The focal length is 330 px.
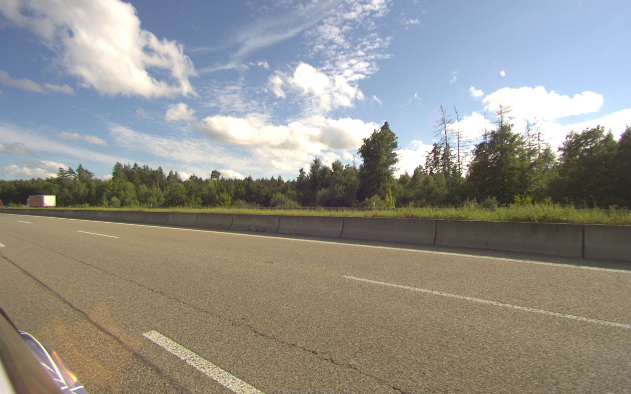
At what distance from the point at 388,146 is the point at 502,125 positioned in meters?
24.5

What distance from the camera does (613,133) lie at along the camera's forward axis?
50647 millimetres

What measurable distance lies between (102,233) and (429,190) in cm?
5849

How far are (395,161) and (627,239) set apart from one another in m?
70.4

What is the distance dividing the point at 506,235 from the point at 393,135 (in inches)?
2866

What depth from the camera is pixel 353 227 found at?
12.0 metres

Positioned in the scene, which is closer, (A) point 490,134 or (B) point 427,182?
(A) point 490,134

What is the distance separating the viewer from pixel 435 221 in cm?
1010

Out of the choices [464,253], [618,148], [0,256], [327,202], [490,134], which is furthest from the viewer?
[327,202]

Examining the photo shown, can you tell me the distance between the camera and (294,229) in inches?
548

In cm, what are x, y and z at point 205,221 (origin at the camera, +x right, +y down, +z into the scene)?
(-591, 138, 1851)

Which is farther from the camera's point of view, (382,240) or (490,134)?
(490,134)

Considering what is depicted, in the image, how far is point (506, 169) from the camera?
61.6m

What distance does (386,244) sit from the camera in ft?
34.0

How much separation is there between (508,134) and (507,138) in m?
0.94

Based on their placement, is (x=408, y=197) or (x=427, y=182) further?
(x=427, y=182)

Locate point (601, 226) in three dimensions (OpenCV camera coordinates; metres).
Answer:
(6.72, 0.69, 7.57)

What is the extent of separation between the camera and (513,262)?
711 centimetres

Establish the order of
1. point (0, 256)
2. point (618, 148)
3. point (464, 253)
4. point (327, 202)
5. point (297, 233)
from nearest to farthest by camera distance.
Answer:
point (464, 253)
point (0, 256)
point (297, 233)
point (618, 148)
point (327, 202)

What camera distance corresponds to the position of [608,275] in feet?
18.9

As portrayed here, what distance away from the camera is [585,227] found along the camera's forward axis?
25.4 feet

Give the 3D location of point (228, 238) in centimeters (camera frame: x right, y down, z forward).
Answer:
(-328, 165, 1306)

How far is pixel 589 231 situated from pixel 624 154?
221 feet
